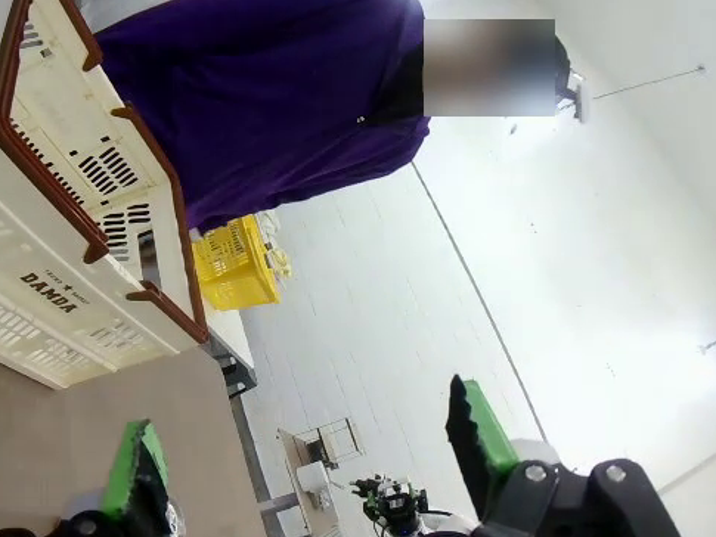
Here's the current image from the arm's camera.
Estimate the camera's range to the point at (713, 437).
3.54 meters
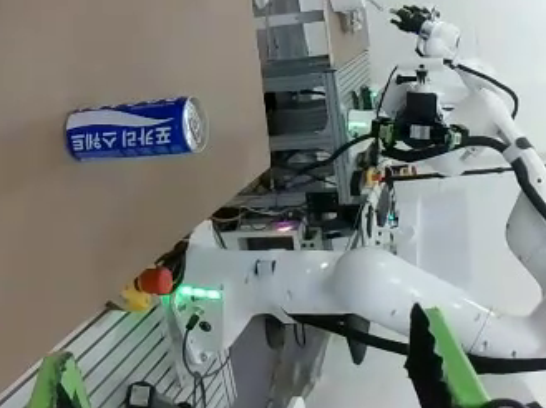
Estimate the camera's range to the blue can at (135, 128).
0.54 meters
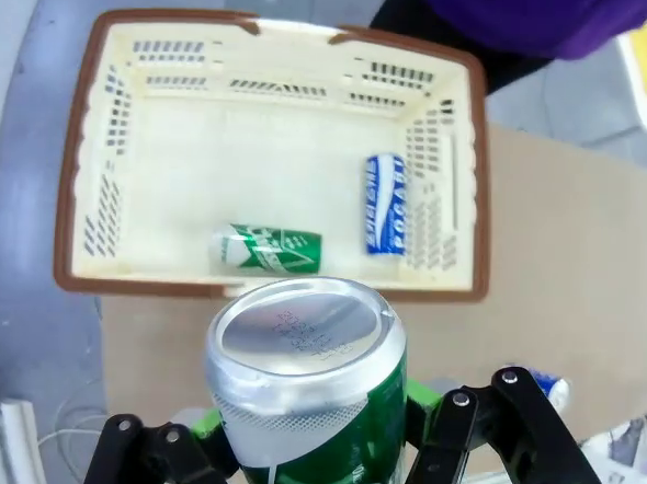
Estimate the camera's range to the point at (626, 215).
0.68 meters
